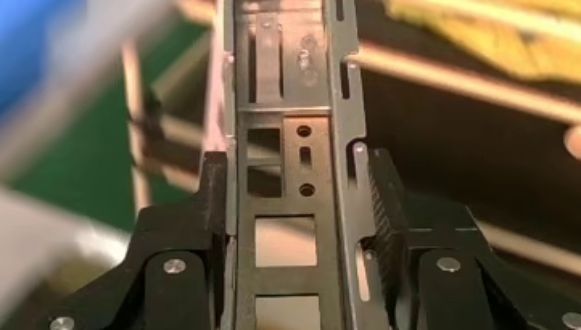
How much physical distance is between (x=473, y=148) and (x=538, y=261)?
1.015 ft

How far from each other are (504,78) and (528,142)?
1.702ft

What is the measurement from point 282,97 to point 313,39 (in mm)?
21

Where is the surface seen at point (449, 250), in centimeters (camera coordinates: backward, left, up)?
(-12.6, -2.8, -1.5)

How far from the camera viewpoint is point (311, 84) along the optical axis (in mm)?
184

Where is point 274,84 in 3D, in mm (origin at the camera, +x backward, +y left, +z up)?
(-184, 4, 21)

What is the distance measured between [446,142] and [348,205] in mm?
1294

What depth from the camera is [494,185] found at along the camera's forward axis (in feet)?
4.361

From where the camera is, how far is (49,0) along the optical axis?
1.005ft

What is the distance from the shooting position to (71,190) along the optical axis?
66.68 inches

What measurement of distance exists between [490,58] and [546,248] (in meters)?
0.397

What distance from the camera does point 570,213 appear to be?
1.281 m

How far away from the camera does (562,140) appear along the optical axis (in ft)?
4.804

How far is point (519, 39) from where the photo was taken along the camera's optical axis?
0.966 meters

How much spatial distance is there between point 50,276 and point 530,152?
107.5cm

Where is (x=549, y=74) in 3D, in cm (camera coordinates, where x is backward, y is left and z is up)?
(-96.5, -34.9, 12.2)

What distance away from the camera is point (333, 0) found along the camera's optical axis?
0.194 meters

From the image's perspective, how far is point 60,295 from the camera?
1.924ft

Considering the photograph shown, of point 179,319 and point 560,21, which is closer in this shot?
point 179,319
